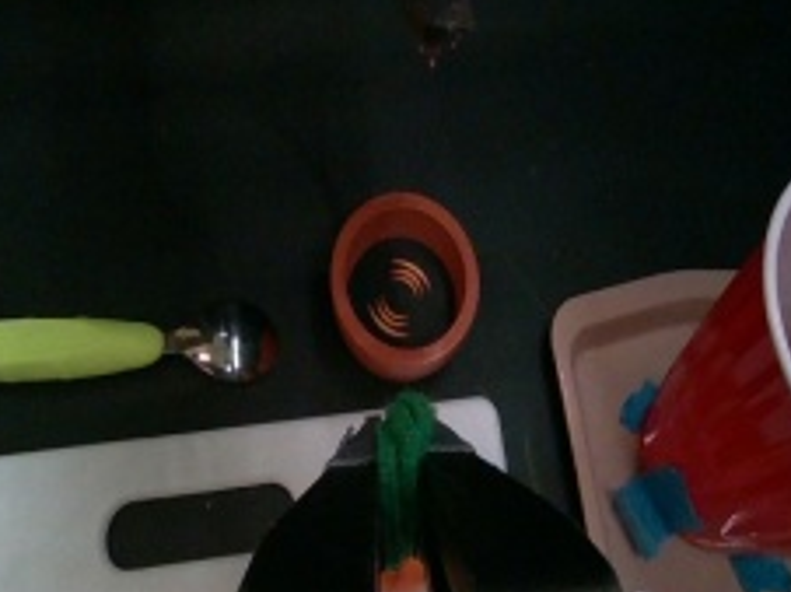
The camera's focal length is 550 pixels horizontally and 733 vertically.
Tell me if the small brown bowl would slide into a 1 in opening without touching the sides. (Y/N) N
